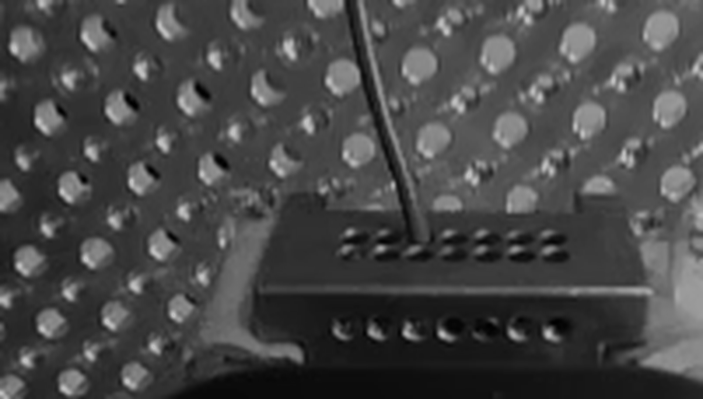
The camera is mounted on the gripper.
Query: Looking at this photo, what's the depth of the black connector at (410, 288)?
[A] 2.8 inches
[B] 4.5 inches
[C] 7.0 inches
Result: B
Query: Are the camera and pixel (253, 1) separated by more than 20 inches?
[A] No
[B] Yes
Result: A
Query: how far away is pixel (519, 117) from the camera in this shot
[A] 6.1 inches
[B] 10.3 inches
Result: B
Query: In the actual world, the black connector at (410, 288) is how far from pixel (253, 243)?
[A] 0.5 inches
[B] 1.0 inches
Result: B
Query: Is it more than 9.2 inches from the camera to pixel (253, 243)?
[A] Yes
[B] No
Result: B
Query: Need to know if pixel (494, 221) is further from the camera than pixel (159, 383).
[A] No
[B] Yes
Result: A
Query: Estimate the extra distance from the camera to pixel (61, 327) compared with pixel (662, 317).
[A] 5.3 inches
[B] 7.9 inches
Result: B
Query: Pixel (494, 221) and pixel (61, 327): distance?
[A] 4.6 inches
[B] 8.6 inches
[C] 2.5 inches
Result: B
